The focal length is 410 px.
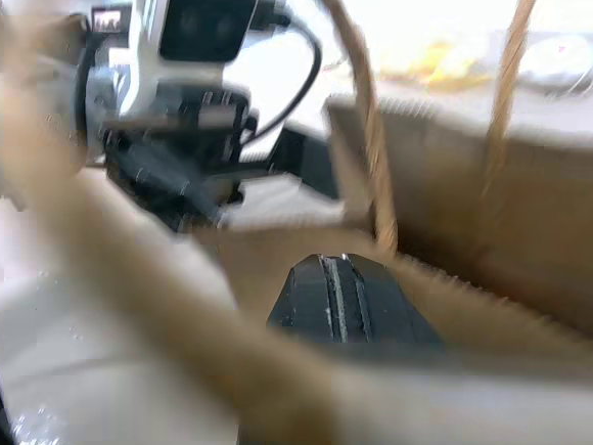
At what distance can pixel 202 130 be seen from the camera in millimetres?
178

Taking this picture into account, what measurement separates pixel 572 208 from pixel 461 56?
0.430m

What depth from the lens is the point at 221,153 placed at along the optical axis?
191 mm

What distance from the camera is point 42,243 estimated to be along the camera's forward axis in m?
0.371

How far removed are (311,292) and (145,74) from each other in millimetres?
146

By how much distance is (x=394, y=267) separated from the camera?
9.8 centimetres

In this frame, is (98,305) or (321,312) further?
(98,305)

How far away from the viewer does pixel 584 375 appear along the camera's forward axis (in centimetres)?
7.6

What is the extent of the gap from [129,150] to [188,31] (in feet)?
0.194

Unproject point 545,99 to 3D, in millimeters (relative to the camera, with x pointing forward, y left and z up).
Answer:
(418, -259, 127)

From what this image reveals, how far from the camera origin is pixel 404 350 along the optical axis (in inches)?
2.56

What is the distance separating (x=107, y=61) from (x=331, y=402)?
0.673ft

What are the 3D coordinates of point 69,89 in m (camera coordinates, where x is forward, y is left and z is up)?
(0.202, 0.115, 0.067)

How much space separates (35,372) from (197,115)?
0.201 m

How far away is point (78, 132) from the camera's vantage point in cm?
21.3

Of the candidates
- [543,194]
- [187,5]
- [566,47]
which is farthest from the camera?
[566,47]

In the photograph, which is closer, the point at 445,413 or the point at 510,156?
the point at 445,413

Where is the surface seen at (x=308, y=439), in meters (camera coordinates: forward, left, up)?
(0.054, -0.002, -0.029)

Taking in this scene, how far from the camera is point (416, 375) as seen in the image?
6.0 centimetres

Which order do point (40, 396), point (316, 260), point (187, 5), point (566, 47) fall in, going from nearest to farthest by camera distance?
1. point (316, 260)
2. point (187, 5)
3. point (40, 396)
4. point (566, 47)

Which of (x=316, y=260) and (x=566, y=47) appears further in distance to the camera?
(x=566, y=47)

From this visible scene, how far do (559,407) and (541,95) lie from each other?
45.4cm

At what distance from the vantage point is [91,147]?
0.722 feet
